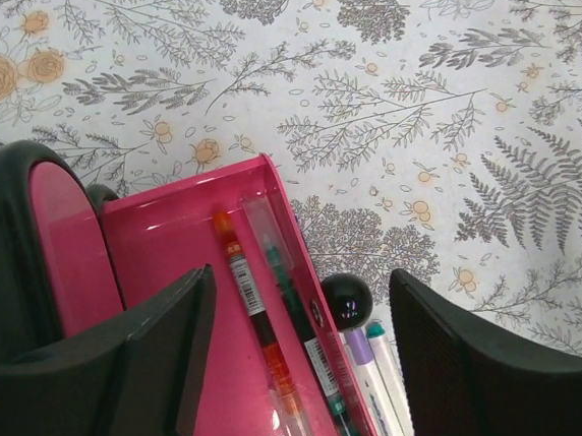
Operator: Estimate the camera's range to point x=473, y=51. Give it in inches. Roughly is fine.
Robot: 14 in.
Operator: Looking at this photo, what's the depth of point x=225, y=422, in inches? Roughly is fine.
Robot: 9 in or so.
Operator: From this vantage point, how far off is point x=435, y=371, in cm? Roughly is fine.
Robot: The depth is 9 cm.
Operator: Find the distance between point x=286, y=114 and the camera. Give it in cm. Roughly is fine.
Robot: 34 cm.
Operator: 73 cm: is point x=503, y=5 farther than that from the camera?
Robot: no
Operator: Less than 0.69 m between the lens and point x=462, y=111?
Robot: yes
